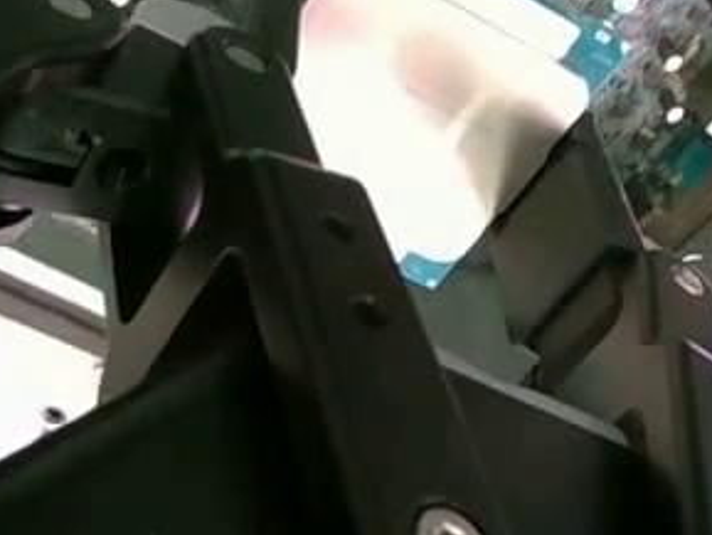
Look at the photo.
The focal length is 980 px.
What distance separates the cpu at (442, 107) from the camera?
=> About 14.2 centimetres.
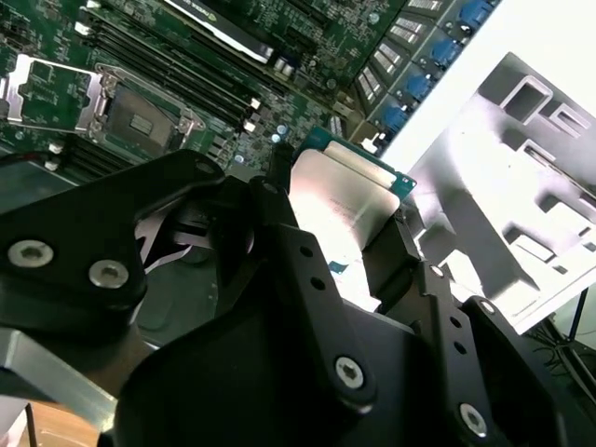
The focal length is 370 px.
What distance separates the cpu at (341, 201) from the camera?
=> About 14.7 centimetres.
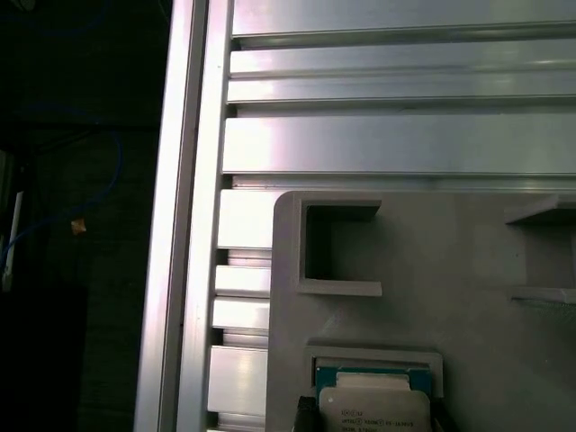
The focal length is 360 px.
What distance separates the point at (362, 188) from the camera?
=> About 16.9 centimetres.
